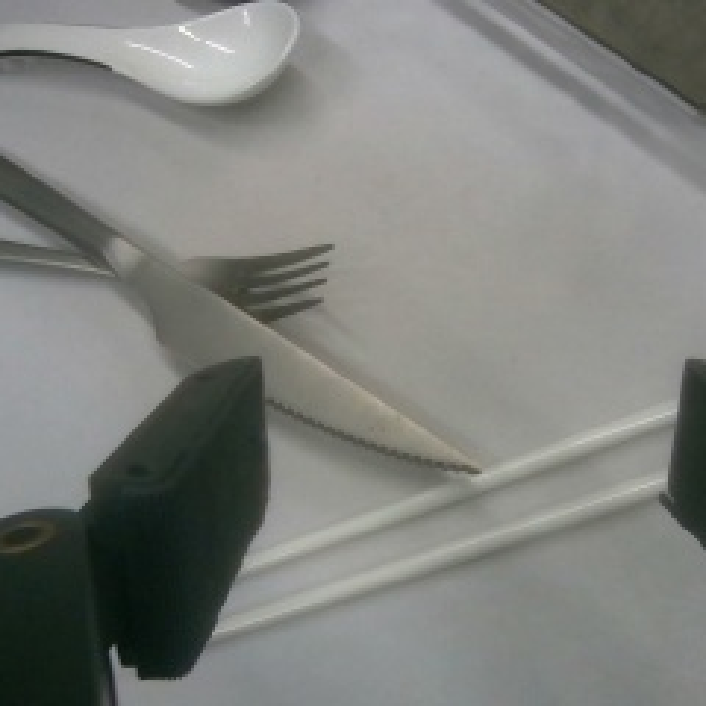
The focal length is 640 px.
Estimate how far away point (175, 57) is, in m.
0.217
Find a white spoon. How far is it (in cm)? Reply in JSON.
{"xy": [210, 60], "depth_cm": 21.4}
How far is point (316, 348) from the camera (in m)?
0.190
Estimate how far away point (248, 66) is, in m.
0.207
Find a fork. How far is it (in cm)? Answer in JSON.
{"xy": [257, 283], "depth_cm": 19.6}
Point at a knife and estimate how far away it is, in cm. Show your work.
Position in the image: (210, 333)
Opposite edges: (159, 338), (193, 286)
Apparent size = sqrt((193 - 159)^2 + (338 - 286)^2) = 62 px
Physical size ≈ 1.8 cm
Depth = focal length * physical size / apparent size = 640 * 1.8 / 62 = 18.6 cm
